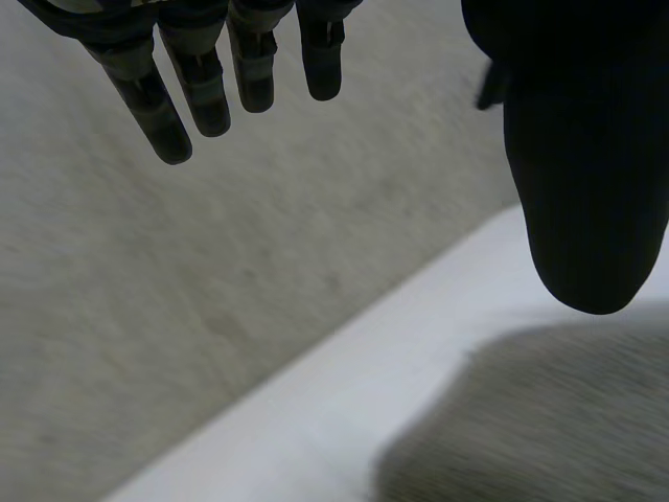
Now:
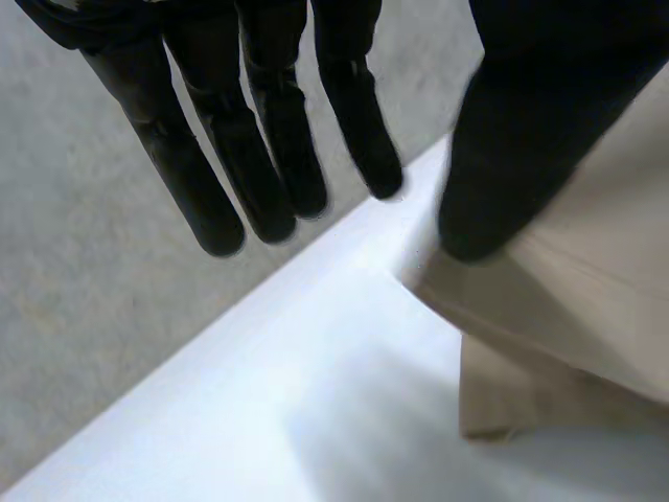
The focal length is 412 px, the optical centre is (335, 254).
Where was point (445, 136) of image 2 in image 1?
[431, 263]
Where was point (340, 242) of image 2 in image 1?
[310, 379]
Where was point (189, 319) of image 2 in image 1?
[116, 463]
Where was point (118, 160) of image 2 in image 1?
[66, 266]
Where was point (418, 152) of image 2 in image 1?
[403, 278]
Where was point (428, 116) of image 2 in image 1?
[414, 242]
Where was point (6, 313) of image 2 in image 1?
out of view
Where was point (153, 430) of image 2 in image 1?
out of view
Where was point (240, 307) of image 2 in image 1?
[182, 453]
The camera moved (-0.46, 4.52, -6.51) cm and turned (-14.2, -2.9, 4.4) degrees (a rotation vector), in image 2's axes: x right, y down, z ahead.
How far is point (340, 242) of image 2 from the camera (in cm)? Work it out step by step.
Match in image 1: (310, 379)
Lens distortion: small
Without the rotation = (310, 379) rotated by (14.2, 2.9, -4.4) degrees = (337, 274)
Shift in y = 274 - 242 = 32 px
Pixels from centre = 274 - 254 = 20 px
Depth = (focal length · move down - pixels from centre · move ahead) / shift = (412 · 4.52 - 20 · (-6.51)) / 32 = (1862.24 - (-130.2)) / 32 = 1992.44 / 32 = 62.3 cm
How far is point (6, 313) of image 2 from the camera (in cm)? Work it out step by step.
Match in image 1: out of view, so can't triangulate
Estimated depth ≈ 54.1 cm
